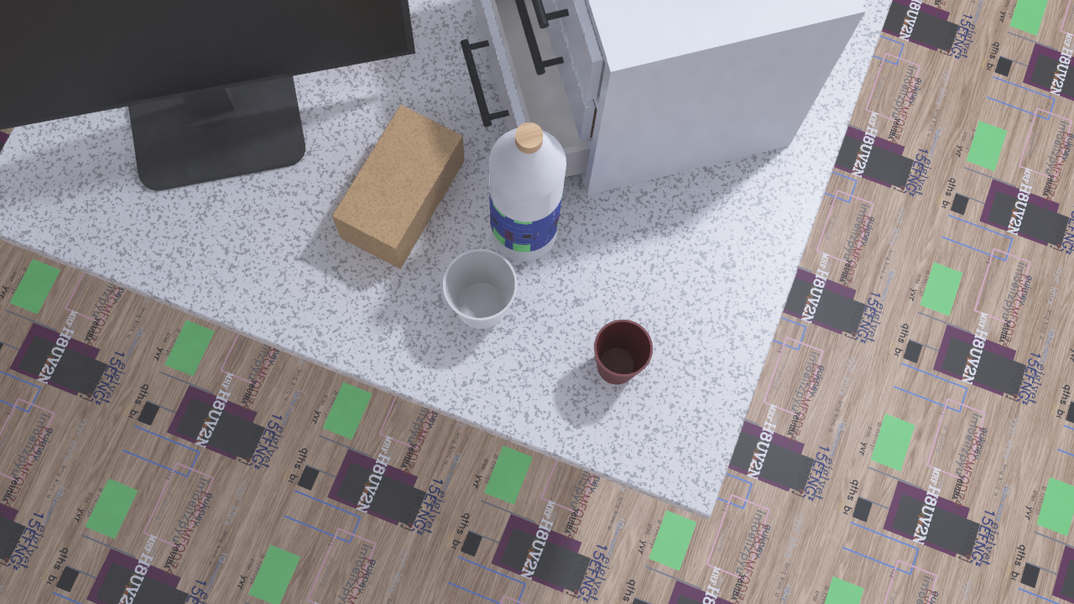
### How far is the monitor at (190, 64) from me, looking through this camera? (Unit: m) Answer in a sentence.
The monitor at (190, 64) lies at roughly 1.52m from the camera.

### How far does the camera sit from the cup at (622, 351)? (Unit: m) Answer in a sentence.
From the viewpoint of this photo, the cup at (622, 351) is 1.61m away.

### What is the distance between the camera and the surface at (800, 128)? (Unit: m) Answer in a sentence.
The surface at (800, 128) has a depth from the camera of 1.70m.

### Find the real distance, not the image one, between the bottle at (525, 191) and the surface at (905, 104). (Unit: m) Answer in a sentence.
Measured point to point, the bottle at (525, 191) and the surface at (905, 104) are 1.50m apart.

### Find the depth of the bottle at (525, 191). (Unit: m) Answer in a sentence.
The distance between the lens and the bottle at (525, 191) is 1.41m.

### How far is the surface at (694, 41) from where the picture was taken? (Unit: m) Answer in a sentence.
Looking through the camera, the surface at (694, 41) is about 1.33m away.

